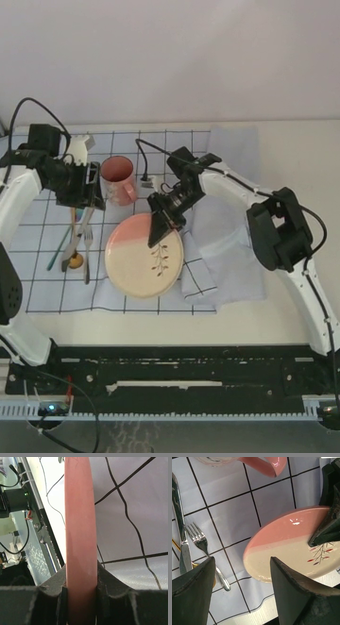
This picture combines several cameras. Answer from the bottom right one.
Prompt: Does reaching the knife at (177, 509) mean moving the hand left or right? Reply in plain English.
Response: Left, I think.

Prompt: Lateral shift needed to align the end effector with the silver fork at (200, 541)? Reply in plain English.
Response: Something like 7.6 cm to the left.

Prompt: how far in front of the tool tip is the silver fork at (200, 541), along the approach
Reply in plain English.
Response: Roughly 8.9 cm ahead of the tips.

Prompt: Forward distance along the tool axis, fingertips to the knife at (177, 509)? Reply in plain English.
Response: Approx. 11.0 cm.

